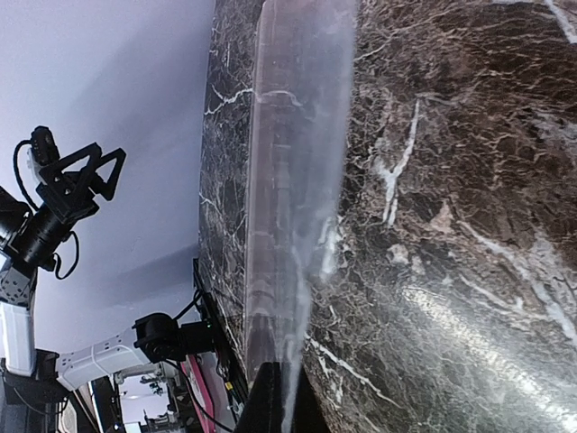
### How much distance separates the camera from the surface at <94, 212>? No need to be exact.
about 397 millimetres

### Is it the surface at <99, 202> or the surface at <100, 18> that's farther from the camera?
the surface at <99, 202>

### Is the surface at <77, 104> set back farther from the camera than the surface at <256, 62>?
yes

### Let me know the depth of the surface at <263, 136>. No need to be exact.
about 311 millimetres

